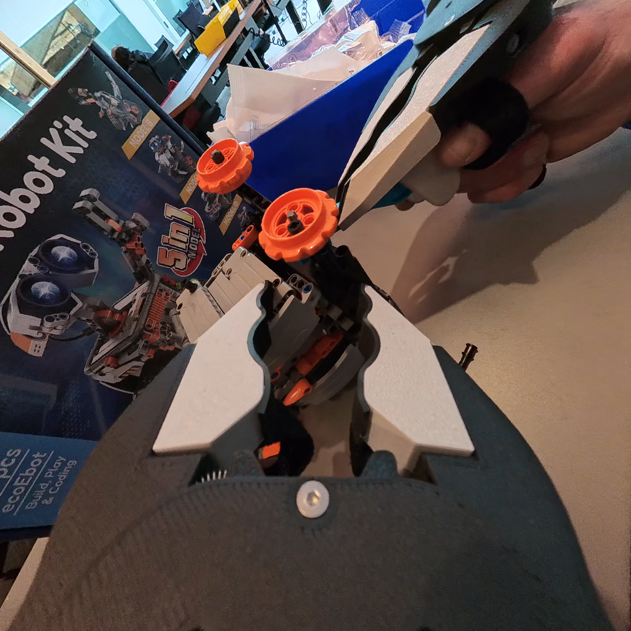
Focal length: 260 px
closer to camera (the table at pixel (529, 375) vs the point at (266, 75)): The table at pixel (529, 375)
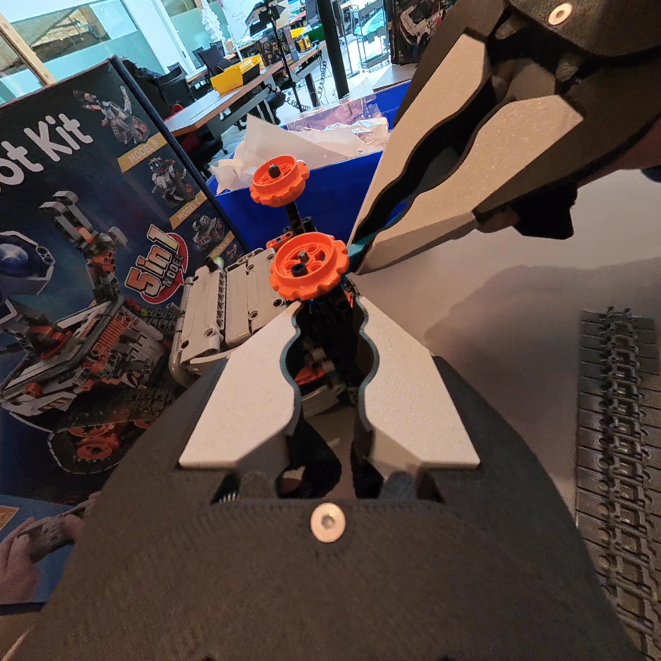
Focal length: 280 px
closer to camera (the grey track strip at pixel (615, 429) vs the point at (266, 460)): The point at (266, 460)
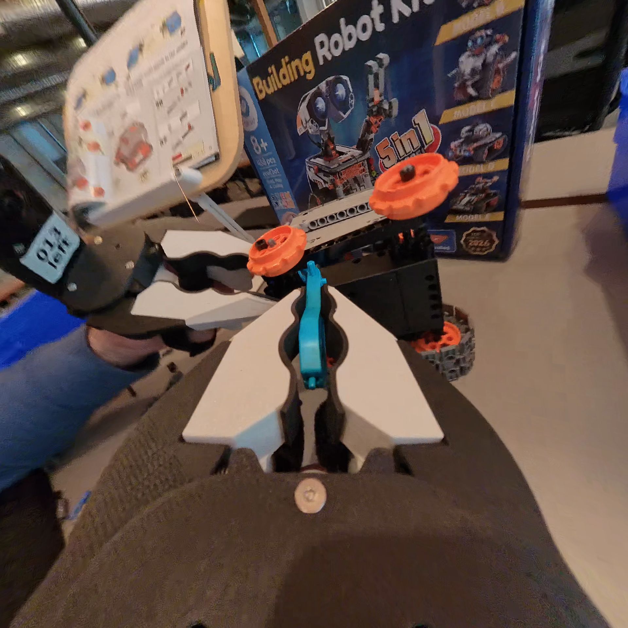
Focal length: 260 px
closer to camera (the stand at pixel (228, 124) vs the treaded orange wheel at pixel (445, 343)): The treaded orange wheel
